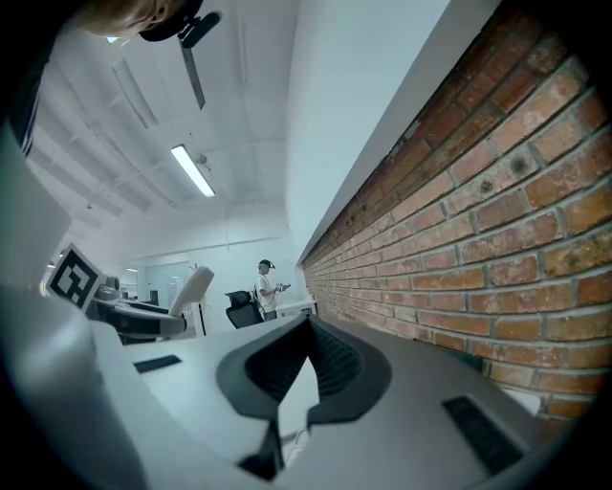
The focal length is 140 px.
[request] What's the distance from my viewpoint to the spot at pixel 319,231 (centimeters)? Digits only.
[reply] 106
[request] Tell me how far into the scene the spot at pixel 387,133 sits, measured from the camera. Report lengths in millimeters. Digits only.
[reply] 301
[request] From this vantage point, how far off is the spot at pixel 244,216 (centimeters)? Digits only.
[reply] 333
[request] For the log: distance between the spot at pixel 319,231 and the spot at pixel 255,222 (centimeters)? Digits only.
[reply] 270
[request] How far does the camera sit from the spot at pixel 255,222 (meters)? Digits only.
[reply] 3.35
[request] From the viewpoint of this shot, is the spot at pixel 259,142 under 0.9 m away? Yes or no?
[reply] No
